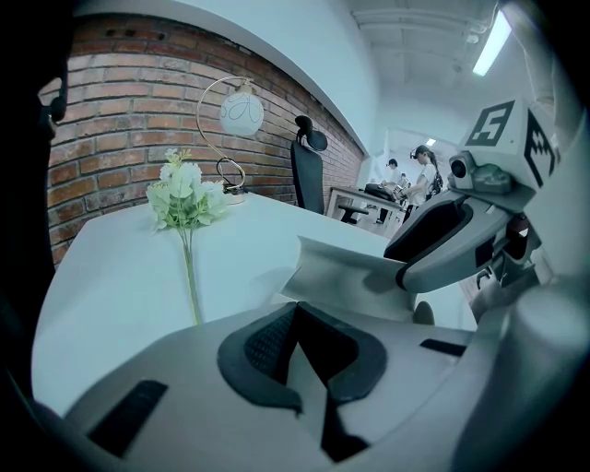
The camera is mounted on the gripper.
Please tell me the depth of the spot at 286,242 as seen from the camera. 9.5 inches, roughly.
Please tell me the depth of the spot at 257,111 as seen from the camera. 12.2 inches, roughly.
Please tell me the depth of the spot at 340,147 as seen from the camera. 57.8 inches, roughly.
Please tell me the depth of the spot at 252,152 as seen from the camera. 25.2 inches, roughly.
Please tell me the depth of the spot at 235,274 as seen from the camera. 6.1 inches, roughly.
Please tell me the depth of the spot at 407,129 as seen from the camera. 81.1 inches, roughly.
